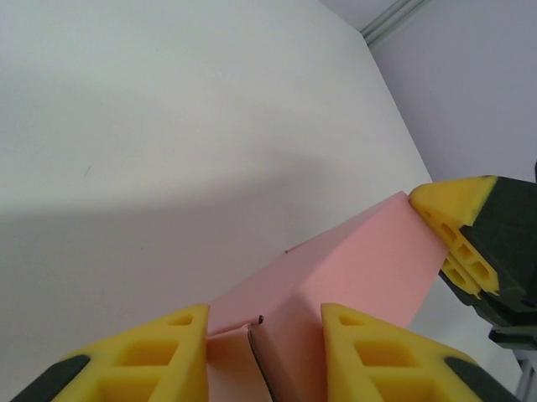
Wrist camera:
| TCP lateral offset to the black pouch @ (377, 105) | Not in view |
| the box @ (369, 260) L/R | Right |
